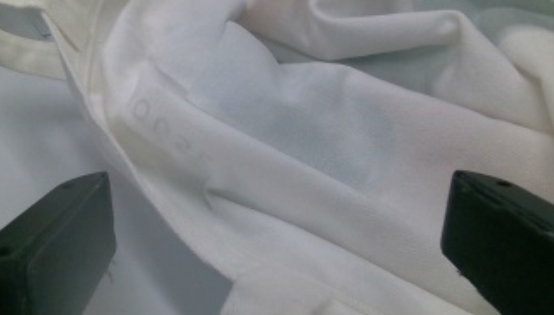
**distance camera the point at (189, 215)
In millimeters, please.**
138 mm

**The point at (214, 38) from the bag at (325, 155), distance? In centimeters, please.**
8.2 cm

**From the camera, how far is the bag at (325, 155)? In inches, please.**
6.1 in

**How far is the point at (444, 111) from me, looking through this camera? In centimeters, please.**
16.4 cm

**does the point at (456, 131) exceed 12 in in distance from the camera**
nope

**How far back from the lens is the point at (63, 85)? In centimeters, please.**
25.3 cm

